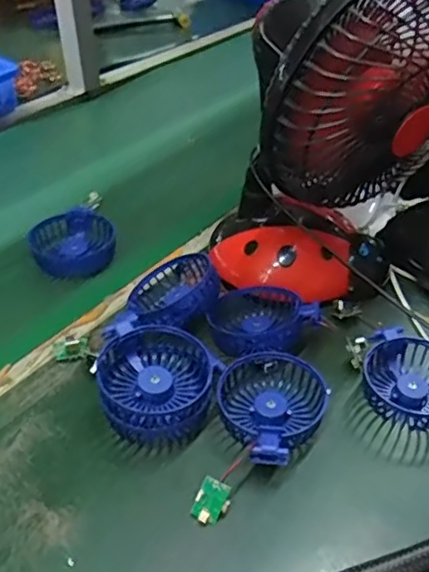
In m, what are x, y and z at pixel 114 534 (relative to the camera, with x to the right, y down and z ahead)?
(-0.071, 0.177, 0.426)

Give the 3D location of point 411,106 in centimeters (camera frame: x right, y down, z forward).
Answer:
(15.2, -13.8, 46.1)

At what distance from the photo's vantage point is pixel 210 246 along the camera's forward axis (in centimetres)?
66.5

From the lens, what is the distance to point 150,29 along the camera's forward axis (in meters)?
1.21

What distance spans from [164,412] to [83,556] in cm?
11.7

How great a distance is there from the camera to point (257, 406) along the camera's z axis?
1.627ft

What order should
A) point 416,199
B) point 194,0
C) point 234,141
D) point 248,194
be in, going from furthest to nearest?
point 194,0
point 234,141
point 416,199
point 248,194

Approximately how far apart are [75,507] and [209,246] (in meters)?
0.32

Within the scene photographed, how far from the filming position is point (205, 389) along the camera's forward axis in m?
0.48

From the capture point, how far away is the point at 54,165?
881mm

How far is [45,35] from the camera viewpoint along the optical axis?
1.29 m

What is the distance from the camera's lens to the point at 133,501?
0.45 metres

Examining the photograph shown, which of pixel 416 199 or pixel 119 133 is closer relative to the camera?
pixel 416 199

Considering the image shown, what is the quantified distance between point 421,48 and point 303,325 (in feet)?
0.87

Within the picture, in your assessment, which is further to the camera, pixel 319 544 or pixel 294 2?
pixel 294 2

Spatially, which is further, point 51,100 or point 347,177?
point 51,100

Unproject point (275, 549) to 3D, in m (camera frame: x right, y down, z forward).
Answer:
(0.043, 0.187, 0.414)

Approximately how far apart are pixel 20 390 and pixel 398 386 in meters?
0.32

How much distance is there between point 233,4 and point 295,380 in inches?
42.16

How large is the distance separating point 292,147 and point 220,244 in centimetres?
19.7

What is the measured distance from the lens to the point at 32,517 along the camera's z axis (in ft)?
1.43

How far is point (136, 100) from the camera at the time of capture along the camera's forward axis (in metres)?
0.91

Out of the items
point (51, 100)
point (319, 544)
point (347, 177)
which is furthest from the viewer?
point (51, 100)
